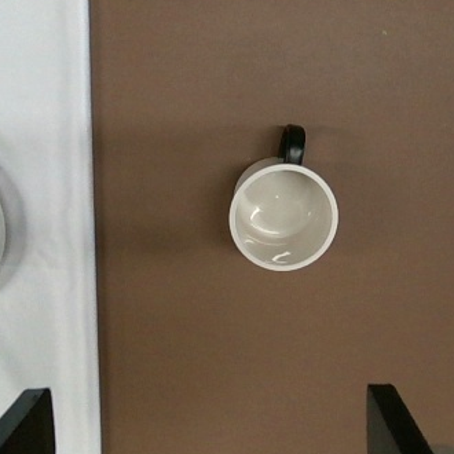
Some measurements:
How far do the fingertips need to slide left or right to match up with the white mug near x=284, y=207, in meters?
right 0.053
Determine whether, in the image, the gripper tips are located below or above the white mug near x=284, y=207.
below
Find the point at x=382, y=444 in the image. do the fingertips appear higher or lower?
higher
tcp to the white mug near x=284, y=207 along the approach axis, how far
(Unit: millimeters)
381
